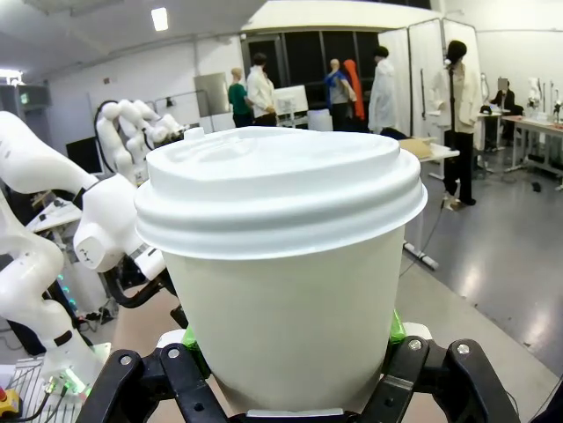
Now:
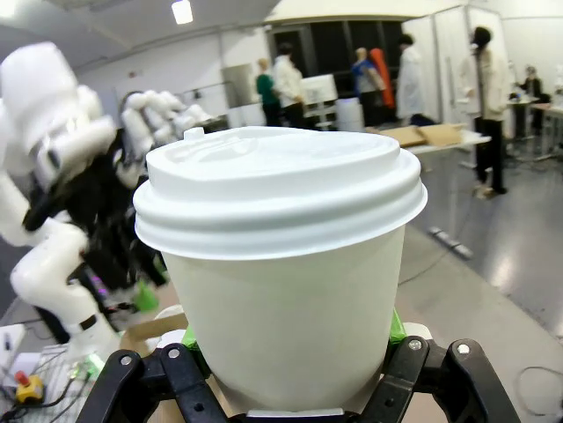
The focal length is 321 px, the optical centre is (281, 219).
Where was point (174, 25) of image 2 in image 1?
[152, 32]
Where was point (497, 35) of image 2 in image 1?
[471, 49]
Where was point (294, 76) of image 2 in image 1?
[266, 86]
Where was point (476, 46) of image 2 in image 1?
[449, 61]
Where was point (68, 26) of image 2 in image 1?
[45, 30]
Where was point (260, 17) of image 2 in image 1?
[237, 25]
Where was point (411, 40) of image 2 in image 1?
[385, 52]
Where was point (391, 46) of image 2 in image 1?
[365, 57]
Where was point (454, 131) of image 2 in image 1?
[424, 145]
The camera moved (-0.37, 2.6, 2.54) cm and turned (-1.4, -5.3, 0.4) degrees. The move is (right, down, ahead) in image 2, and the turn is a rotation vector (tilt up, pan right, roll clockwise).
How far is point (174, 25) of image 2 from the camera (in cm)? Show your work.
Same point in image 1: (152, 32)
Lens distortion: too large to triangulate
Depth by eye ≈ 439.9 cm
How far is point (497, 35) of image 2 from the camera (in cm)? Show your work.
Same point in image 1: (471, 49)
Lens distortion: too large to triangulate
Depth by eye ≈ 329.4 cm
